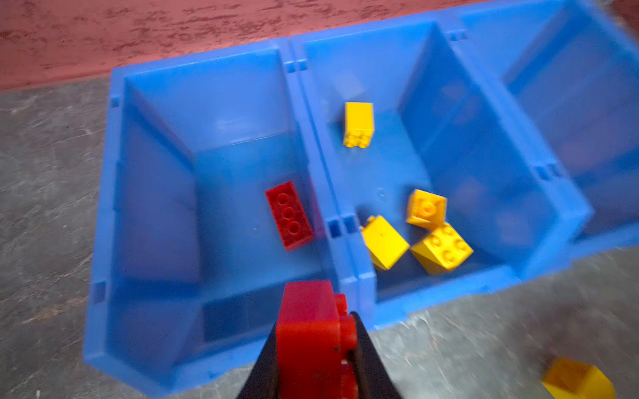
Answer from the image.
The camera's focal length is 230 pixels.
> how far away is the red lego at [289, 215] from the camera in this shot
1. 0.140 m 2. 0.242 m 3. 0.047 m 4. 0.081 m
2
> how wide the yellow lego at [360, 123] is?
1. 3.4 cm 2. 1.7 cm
1
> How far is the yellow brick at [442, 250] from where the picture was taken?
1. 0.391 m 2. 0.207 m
2
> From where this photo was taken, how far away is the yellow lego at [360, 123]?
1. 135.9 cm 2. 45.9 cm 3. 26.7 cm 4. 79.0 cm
3
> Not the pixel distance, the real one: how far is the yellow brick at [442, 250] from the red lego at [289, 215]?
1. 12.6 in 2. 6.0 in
2
